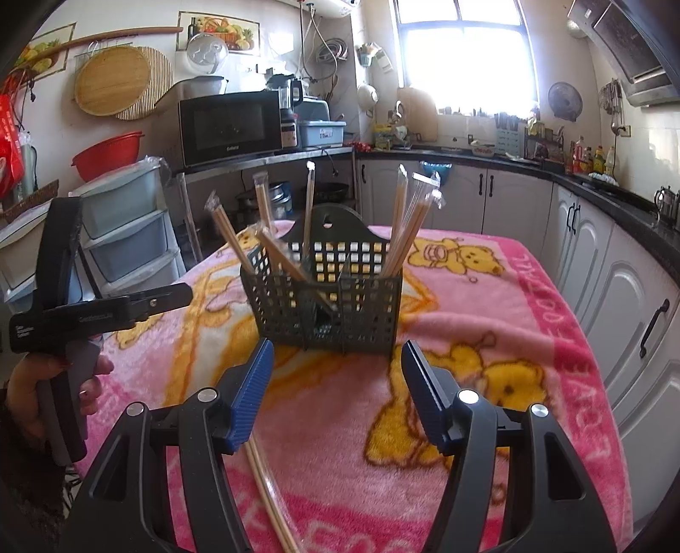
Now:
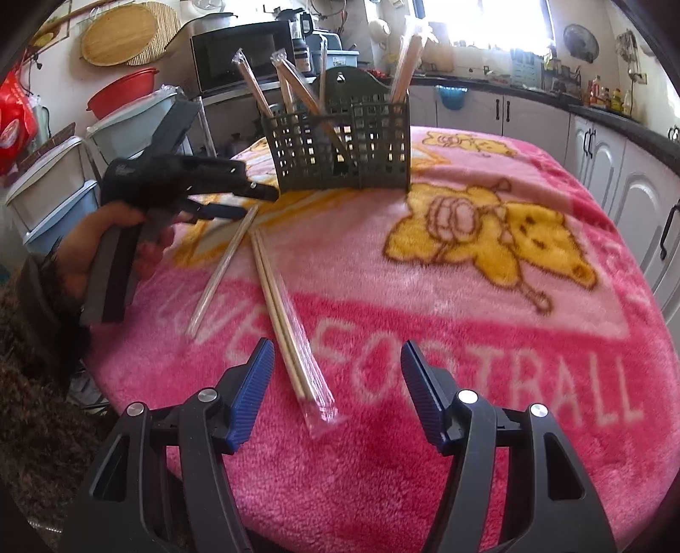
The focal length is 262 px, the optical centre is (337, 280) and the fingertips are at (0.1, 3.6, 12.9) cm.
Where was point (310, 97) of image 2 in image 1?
[293, 264]
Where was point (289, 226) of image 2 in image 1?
[274, 404]
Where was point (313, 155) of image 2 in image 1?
[294, 308]
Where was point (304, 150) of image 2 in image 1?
[286, 302]
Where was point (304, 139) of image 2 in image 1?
[285, 293]
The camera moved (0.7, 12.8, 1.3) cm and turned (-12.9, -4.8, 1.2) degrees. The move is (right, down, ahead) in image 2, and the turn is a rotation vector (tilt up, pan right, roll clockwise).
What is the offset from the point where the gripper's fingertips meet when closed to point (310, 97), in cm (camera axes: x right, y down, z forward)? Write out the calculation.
In image 1: (293, 264)
Lens distortion: too large to triangulate
Depth ≈ 23.1 cm
Right of the camera ≈ -2.9 cm
Down from the camera ≈ -19.8 cm
Offset = (right, down, depth) - fingertips = (-2.9, -19.8, 23.1) - (0.1, 3.6, 12.9) = (-3.0, -23.4, 10.2) cm
Would closing now pinch that exact spot? no
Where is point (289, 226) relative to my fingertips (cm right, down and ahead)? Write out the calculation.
In image 1: (274, 404)
Lens distortion: too large to triangulate
Depth ≈ 26.0 cm
Right of the camera ≈ -4.9 cm
Down from the camera ≈ -5.5 cm
Offset = (right, down, depth) - fingertips = (-4.9, -5.5, 26.0) - (0.1, 3.6, 12.9) = (-5.0, -9.1, 13.1) cm
Would closing now pinch that exact spot? no
